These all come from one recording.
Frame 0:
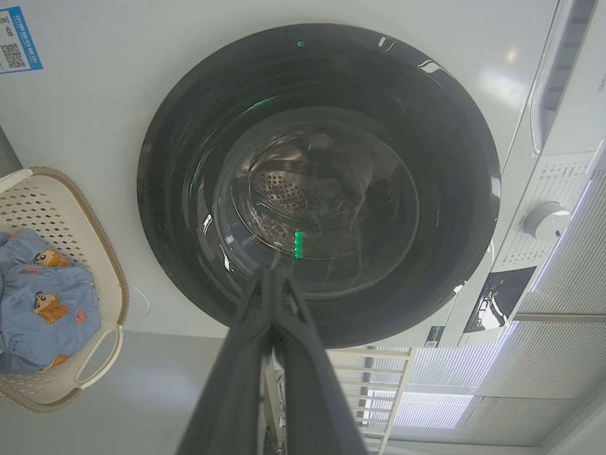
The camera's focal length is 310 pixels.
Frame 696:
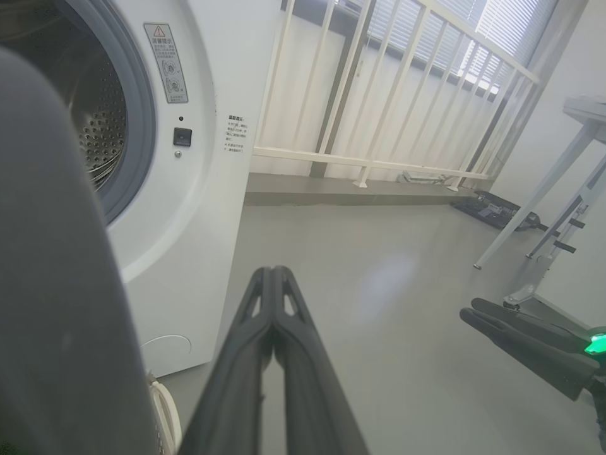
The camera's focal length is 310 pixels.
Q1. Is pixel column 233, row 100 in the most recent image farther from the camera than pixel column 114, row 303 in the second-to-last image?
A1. No.

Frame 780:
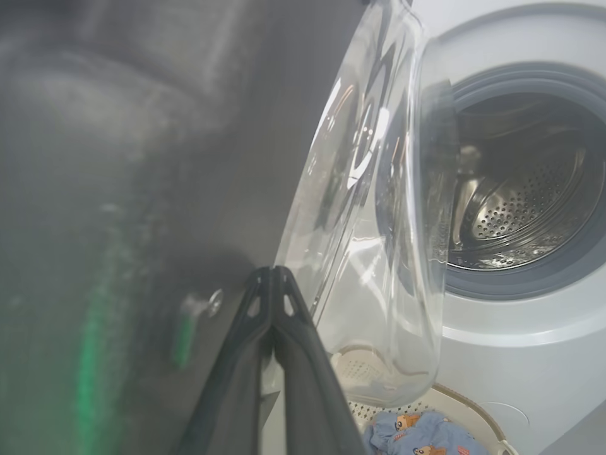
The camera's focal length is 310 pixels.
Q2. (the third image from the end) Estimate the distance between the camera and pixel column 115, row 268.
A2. 48.9cm.

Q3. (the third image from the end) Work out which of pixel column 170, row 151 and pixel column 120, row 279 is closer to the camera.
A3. Pixel column 170, row 151.

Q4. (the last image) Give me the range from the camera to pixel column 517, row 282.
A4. 48.2cm.

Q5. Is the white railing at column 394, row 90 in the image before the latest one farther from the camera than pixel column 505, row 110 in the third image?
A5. Yes.

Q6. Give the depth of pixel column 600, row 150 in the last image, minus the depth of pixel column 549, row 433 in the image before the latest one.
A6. -32.7cm.

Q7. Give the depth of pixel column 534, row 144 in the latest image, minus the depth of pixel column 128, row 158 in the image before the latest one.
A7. 8.1cm.

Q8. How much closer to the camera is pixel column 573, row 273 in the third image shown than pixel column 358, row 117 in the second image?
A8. 103.1cm.

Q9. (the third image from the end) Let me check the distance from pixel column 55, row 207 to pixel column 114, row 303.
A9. 18.5cm.

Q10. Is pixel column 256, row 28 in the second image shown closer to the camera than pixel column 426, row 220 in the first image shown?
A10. Yes.

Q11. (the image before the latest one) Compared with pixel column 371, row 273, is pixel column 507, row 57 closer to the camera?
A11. No.

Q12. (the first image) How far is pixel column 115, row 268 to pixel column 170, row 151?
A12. 25.2cm.

